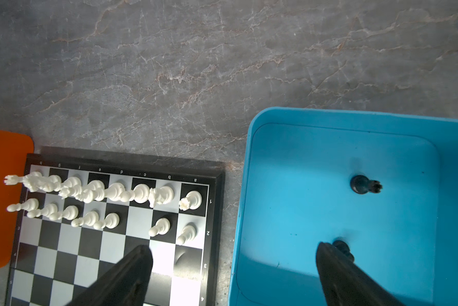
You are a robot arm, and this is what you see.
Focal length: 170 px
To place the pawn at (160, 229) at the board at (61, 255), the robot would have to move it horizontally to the left in the image.
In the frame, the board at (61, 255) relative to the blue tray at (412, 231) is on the left.
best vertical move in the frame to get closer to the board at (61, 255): down
